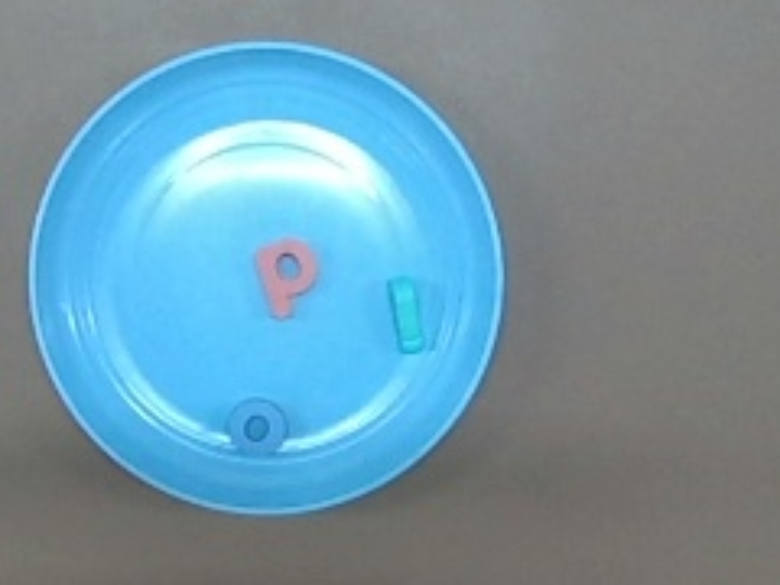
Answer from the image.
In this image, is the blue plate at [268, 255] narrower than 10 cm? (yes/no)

no

